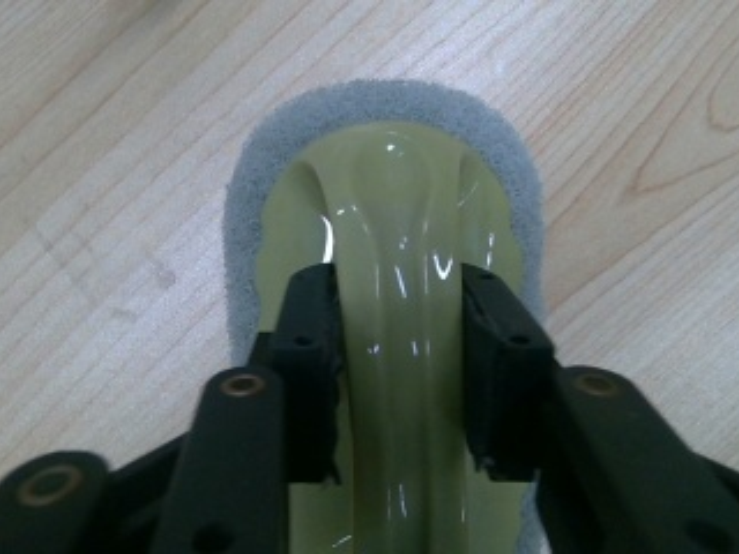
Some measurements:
camera to the point at [181, 75] distance pls
0.14 meters
Which of the two, the point at [377, 428] or the point at [657, 56], is further from the camera?
the point at [657, 56]
I want to know how far the point at [303, 375] is from the camera.
0.07 meters
